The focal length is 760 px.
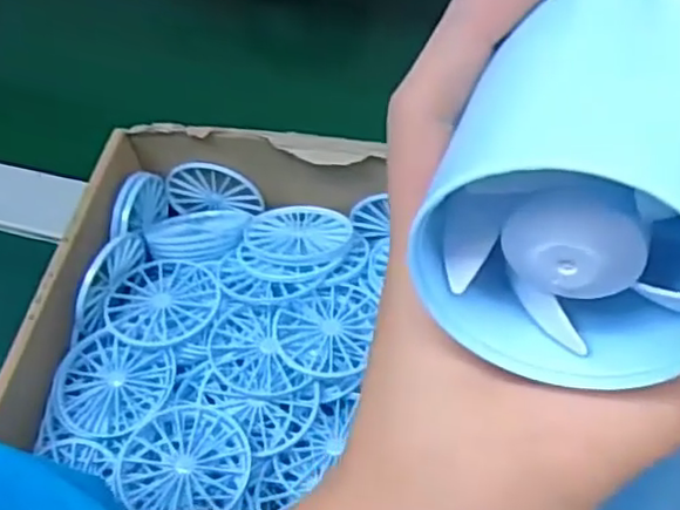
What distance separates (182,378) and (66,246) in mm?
75

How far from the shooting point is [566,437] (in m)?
0.141

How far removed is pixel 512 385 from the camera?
0.145 meters

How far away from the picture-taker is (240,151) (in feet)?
1.217

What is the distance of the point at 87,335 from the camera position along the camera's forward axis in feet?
1.125

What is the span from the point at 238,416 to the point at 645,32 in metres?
0.231

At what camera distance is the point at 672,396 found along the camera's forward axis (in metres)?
0.139

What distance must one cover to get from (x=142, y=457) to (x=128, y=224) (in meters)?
0.114

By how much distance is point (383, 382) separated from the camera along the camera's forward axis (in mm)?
166

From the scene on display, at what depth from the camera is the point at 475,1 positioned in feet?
0.480

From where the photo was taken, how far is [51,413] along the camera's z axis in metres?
0.327

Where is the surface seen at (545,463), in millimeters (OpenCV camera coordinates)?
(39, 40, 142)

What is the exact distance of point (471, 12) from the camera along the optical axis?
14.7 cm

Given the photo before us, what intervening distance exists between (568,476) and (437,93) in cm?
7.8

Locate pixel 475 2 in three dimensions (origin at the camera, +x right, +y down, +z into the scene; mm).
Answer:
(26, -47, 146)

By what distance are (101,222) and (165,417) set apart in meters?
0.097

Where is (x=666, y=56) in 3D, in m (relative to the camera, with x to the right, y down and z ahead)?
(0.058, -0.035, 0.135)
